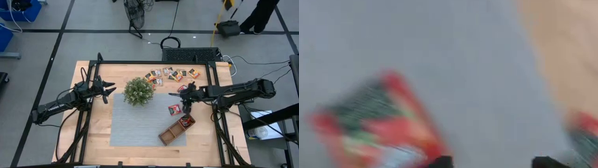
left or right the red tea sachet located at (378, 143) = Left
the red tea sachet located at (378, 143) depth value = 175 millimeters
